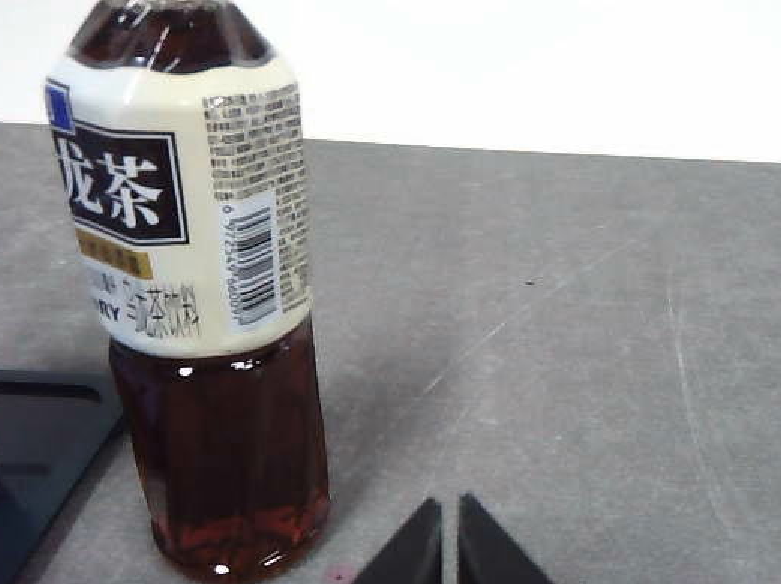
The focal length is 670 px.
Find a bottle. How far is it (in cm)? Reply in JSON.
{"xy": [176, 119], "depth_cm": 15.3}
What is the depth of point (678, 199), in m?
0.596
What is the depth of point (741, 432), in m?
0.332
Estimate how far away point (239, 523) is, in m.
0.229
